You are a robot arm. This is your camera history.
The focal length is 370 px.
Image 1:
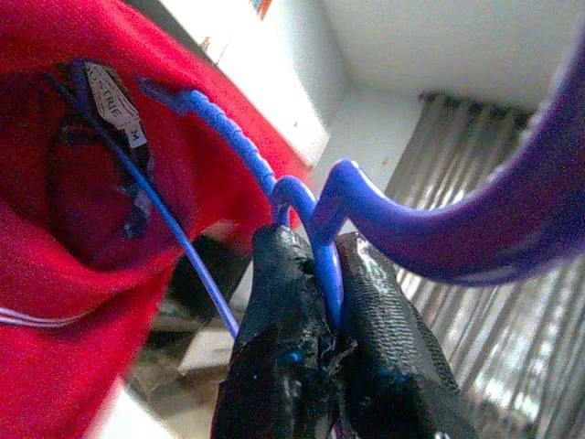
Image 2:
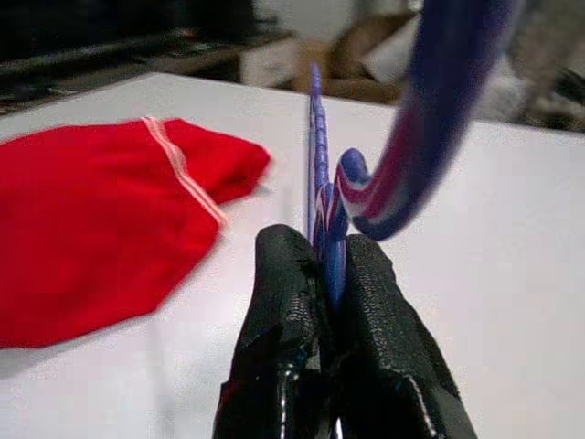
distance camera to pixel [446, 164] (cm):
6.4
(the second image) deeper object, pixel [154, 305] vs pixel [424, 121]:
pixel [154, 305]
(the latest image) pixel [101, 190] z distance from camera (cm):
26.2
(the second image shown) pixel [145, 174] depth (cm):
30.0
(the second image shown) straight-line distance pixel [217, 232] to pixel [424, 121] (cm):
28.2
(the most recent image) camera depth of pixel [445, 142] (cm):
6.3
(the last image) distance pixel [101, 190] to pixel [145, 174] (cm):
4.4
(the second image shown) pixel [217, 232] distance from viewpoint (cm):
32.8
